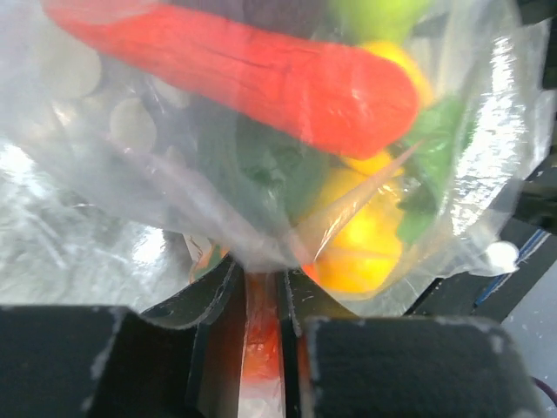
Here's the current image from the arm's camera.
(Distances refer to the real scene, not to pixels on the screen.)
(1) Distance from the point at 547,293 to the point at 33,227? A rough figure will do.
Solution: 50 cm.
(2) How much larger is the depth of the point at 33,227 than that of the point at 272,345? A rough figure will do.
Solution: 6 cm.
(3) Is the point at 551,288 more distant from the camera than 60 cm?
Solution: No.
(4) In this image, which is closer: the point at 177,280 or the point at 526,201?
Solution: The point at 526,201.
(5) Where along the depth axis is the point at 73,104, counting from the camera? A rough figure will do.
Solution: 18 cm.
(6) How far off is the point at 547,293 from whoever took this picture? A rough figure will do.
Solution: 39 cm.
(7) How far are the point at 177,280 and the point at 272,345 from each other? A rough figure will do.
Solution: 12 cm.
